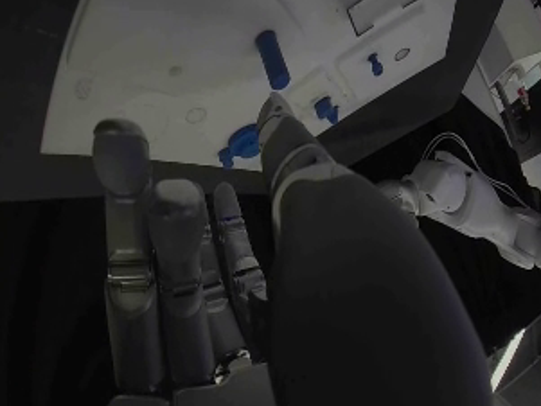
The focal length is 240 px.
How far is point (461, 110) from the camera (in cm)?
125.5
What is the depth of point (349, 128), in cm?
45.7
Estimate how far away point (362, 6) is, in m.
0.159
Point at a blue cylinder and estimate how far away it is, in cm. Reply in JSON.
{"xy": [266, 42], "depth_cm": 16.1}
